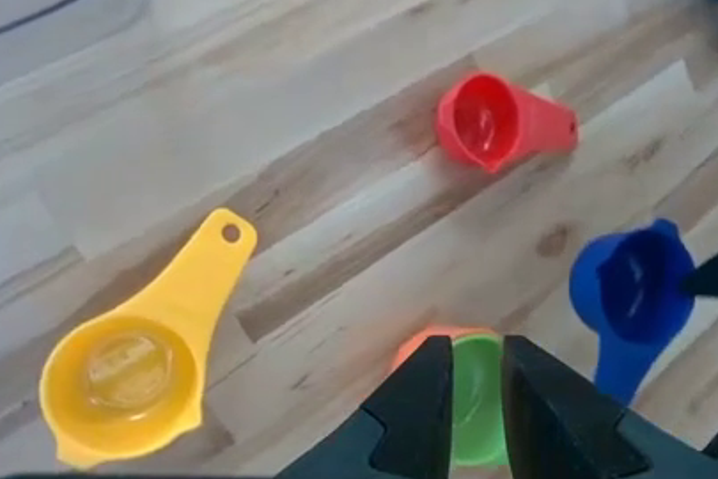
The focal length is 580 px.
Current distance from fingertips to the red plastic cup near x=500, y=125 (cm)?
31.6
